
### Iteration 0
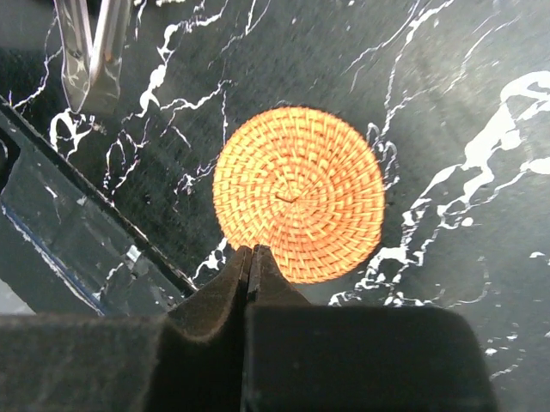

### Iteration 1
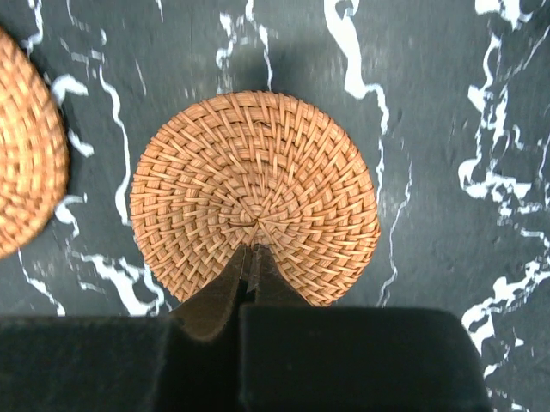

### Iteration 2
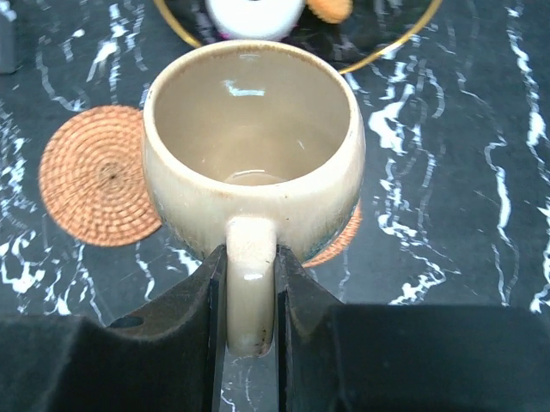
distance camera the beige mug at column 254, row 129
7.7 inches.
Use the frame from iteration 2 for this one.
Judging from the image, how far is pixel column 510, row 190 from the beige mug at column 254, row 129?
9.1 inches.
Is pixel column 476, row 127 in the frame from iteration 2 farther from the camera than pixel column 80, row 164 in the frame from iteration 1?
Yes.
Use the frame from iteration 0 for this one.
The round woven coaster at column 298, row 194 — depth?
8.1 inches.
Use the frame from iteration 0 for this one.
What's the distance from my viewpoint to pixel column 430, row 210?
7.6 inches.
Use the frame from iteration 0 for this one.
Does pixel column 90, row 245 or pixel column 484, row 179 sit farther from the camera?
Pixel column 90, row 245.
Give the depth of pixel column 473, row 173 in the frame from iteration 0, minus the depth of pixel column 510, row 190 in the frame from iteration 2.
-4.7 inches.
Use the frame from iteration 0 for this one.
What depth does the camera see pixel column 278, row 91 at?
8.0 inches.
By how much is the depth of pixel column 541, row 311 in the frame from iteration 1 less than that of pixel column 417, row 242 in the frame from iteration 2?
5.0 inches.
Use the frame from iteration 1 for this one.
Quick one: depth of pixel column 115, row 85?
5.5 inches.
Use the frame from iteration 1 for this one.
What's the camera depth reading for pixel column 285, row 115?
5.2 inches.
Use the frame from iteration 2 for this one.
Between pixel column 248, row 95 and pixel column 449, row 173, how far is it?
7.6 inches.
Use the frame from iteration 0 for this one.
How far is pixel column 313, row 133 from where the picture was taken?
7.7 inches.
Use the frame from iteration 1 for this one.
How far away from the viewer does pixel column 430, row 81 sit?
5.5 inches.
